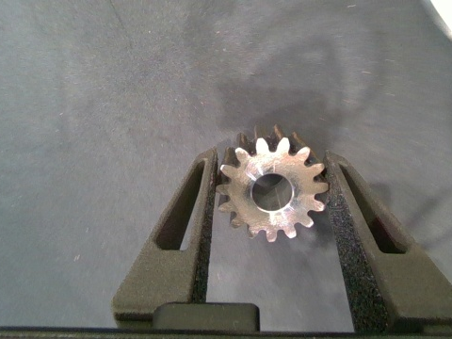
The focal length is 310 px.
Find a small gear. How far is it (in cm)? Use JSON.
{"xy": [264, 164], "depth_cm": 11.4}
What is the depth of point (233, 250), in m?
0.172
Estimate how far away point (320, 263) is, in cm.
17.1
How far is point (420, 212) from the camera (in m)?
0.160
